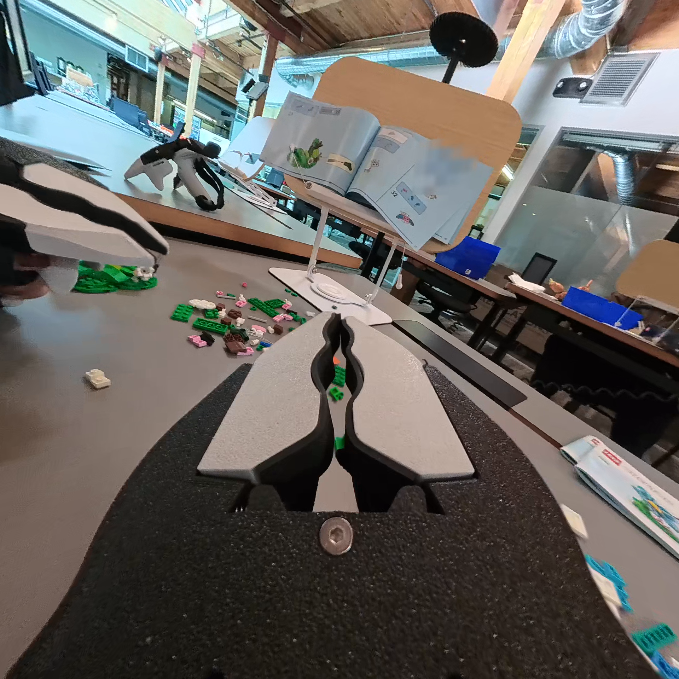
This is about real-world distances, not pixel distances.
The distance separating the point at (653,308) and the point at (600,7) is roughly 2.32 m.
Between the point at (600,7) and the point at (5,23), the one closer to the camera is the point at (5,23).
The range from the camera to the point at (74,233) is 0.16 m.
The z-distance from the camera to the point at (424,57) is 3.34 m.
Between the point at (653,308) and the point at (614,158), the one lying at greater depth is the point at (614,158).
